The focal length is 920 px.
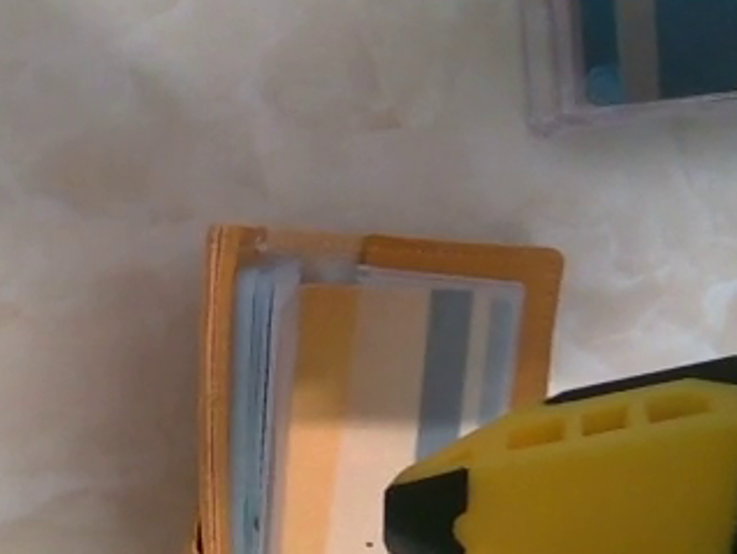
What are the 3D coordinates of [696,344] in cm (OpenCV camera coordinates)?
(9.4, 2.0, 28.2)

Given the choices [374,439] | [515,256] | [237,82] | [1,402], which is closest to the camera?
[1,402]

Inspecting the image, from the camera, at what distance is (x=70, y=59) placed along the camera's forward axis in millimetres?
166

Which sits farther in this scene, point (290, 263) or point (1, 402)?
point (290, 263)

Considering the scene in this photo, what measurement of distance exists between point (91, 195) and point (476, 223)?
0.10m

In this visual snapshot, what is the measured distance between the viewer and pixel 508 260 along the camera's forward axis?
227 mm

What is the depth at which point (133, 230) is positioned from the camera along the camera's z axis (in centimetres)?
17.6

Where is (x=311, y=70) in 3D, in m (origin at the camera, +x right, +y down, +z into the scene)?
(-0.012, -0.044, 0.197)

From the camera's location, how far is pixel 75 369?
0.17 metres

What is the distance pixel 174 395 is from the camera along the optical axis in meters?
0.18

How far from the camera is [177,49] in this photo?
0.585 ft

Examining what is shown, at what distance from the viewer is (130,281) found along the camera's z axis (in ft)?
0.58

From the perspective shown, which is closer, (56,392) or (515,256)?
(56,392)

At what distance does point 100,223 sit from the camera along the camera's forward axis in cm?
17.2

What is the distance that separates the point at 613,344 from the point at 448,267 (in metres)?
0.07

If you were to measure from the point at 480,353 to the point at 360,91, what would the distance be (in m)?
0.07

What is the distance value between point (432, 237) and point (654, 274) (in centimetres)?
8.0

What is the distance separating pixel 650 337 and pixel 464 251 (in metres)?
0.08

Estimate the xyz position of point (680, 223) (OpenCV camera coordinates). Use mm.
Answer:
(87, -15, 273)

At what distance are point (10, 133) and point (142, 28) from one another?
34 millimetres

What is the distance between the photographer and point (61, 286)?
168 millimetres

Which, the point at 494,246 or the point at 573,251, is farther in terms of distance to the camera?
the point at 573,251

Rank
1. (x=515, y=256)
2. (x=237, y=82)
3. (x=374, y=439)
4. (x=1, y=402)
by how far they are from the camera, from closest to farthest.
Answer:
(x=1, y=402) → (x=237, y=82) → (x=374, y=439) → (x=515, y=256)
